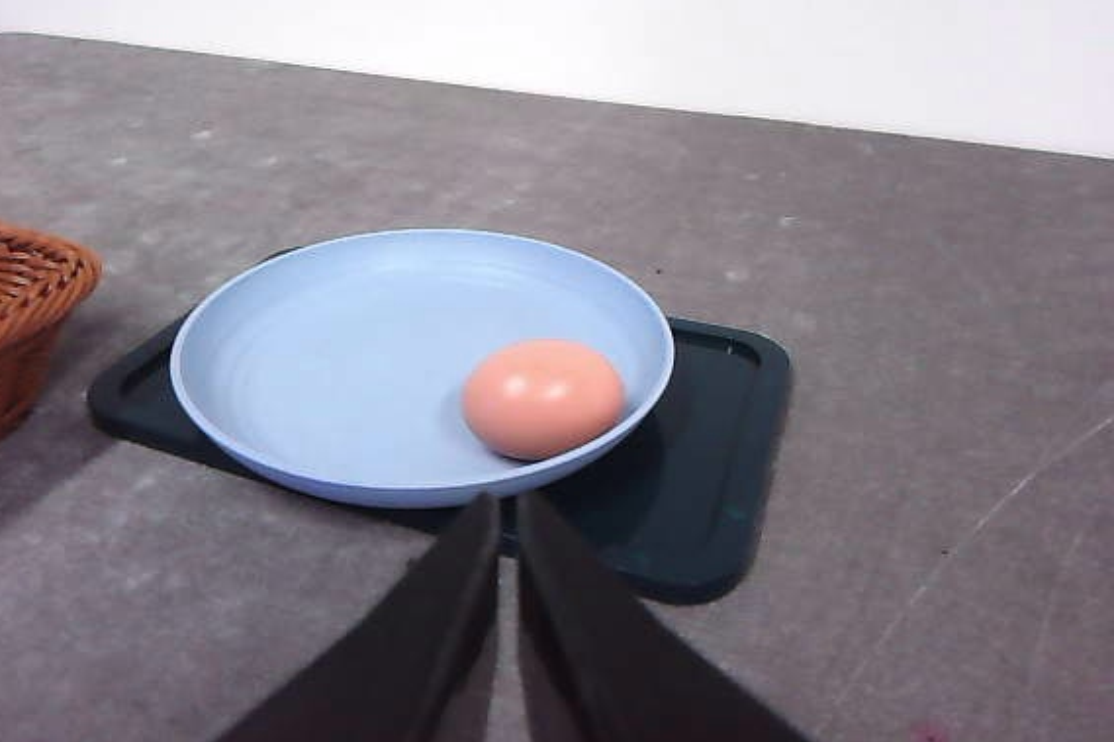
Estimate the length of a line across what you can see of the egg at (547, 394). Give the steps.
Real size ≈ 5.7 cm
Edges: (467, 421), (616, 372)
Apparent size = √((616 − 467)² + (421 − 372)²) = 157 px
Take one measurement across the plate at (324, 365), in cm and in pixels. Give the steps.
Real size ≈ 18.8 cm
Edges: (171, 369), (670, 369)
Apparent size = 670 − 171 = 499 px
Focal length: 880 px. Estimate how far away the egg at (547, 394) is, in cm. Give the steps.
Distance = focal length × real size / apparent size = 880 × 5.7 / 157 = 31.9 cm
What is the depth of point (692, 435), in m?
0.347
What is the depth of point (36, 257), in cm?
35.6
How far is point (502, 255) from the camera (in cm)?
43.5
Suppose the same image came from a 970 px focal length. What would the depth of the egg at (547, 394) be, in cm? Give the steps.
Distance = focal length × real size / apparent size = 970 × 5.7 / 157 = 35.2 cm
